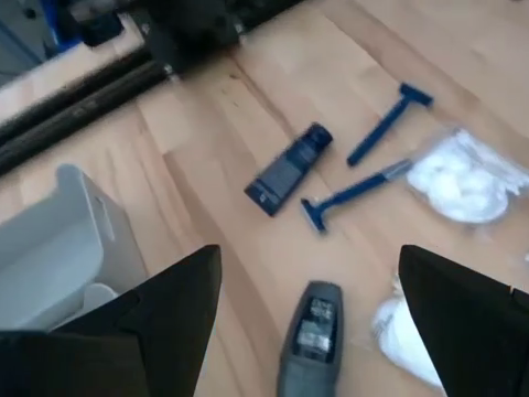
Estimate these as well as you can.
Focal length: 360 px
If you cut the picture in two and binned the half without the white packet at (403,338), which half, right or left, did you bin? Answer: Left
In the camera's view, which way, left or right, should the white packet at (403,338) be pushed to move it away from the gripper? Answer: Right
